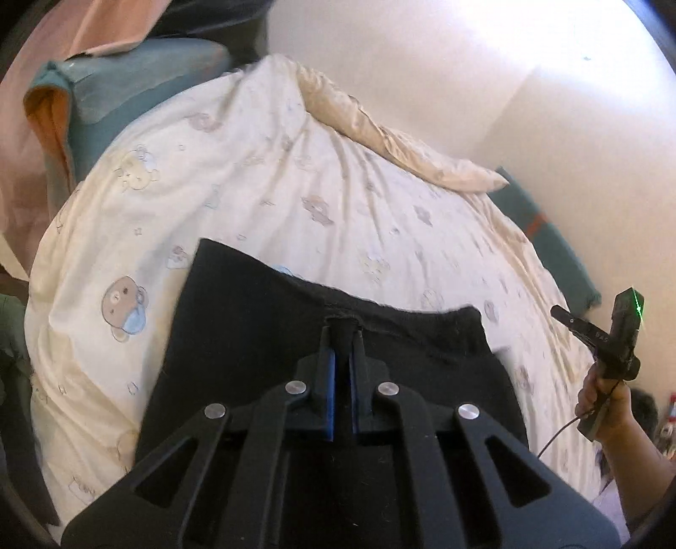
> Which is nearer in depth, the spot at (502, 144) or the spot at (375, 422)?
The spot at (375, 422).
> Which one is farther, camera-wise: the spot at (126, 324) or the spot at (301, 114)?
The spot at (301, 114).
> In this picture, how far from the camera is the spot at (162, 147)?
22.5cm.
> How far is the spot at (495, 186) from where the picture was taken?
102.4cm.
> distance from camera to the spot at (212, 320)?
20.0cm.
